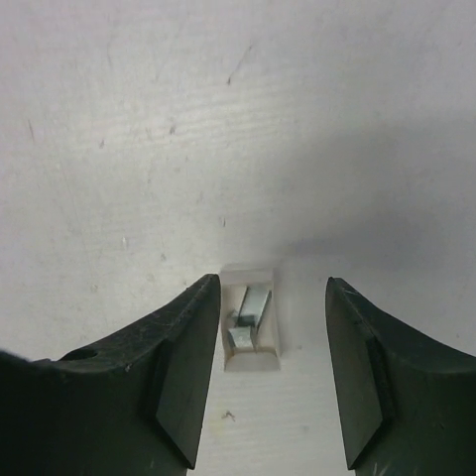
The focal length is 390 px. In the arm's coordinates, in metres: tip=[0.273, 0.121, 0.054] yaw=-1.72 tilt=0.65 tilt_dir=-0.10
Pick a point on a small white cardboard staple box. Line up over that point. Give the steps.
Small white cardboard staple box: at (260, 357)
Where the gripper would land: (277, 249)
Error right in the picture ≈ -0.009 m
Error up in the picture ≈ -0.062 m
Picture right, in the arm's axes = (cos(yaw), sin(yaw)) = (cos(-1.72), sin(-1.72)) = (-0.149, -0.989)
Picture up, in the arm's axes = (-sin(yaw), cos(yaw)) = (0.989, -0.149)
Move = error right · picture right + error up · picture up = -0.009 · (-0.149, -0.989) + (-0.062) · (0.989, -0.149) = (-0.060, 0.018) m
Goal = tip + move = (0.273, 0.121) + (-0.060, 0.018) = (0.213, 0.139) m
Distance to move = √((-0.060)² + 0.018²) = 0.063 m
Lined up already (within 0.02 m)? 0.063 ≥ 0.02, so no
